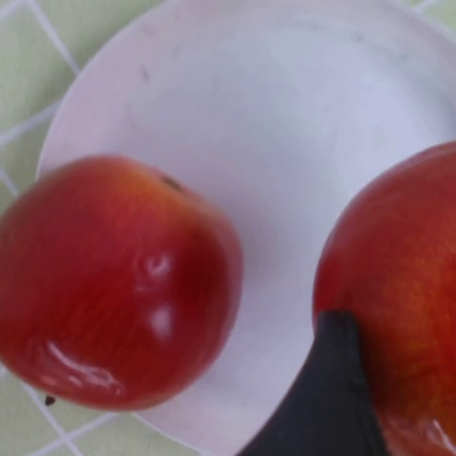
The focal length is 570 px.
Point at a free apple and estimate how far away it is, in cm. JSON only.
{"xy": [109, 280], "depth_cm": 15.7}
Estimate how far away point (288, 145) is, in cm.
22.2
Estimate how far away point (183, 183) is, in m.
0.227
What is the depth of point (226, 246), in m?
0.189
